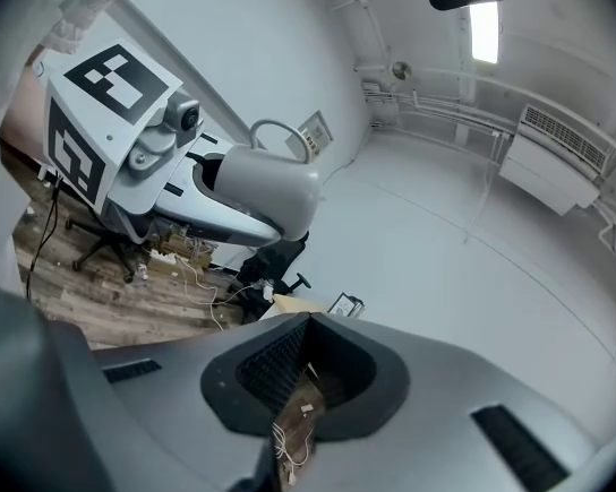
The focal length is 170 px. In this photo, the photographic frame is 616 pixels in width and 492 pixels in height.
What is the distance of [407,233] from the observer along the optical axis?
4.706ft

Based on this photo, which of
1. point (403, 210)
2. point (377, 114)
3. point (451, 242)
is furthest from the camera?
point (377, 114)

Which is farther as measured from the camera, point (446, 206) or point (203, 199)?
point (446, 206)

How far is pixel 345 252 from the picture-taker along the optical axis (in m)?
1.66

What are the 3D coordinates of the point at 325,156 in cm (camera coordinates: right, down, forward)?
(20.3, -102.0, 179.5)

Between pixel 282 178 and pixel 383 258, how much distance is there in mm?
1519

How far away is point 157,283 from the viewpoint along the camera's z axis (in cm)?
100.8

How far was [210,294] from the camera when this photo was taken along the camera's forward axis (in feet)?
4.49

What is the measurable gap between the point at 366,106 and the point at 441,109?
2.901 ft

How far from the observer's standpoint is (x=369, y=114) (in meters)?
1.74

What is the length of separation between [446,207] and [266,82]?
1910 mm

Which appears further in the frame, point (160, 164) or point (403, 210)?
point (403, 210)

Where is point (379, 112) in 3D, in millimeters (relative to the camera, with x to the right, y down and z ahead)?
(897, -1633, 1662)

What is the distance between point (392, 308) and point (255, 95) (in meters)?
2.04

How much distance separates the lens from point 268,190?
0.435ft

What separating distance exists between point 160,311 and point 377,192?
2.14 metres

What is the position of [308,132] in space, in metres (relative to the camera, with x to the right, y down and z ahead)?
(0.007, -1.128, 1.498)

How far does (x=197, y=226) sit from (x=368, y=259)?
156.1 cm

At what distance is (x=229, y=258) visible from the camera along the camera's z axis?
1764 mm

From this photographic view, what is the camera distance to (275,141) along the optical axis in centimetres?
135.6

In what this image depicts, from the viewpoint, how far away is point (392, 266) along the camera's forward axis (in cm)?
141.2

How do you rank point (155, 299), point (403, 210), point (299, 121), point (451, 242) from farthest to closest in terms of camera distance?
1. point (403, 210)
2. point (299, 121)
3. point (451, 242)
4. point (155, 299)

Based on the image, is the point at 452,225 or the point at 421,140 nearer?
the point at 452,225
